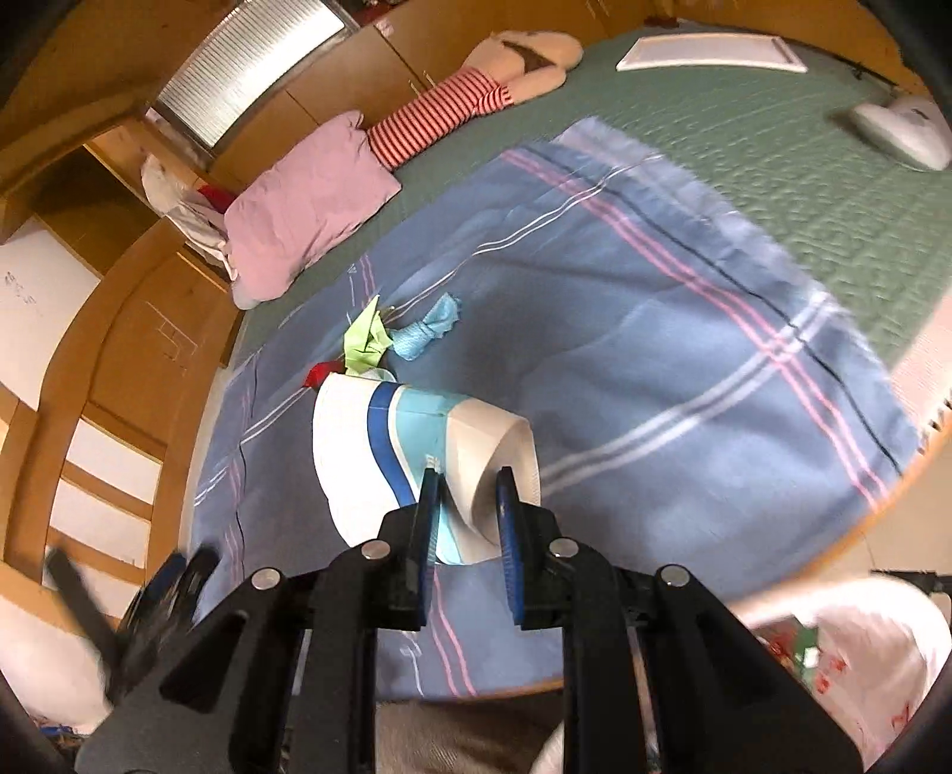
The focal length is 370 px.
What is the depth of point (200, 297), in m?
0.84
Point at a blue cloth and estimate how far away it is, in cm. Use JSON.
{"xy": [411, 340], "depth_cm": 40.0}
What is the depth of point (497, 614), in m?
0.22
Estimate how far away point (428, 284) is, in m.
0.47
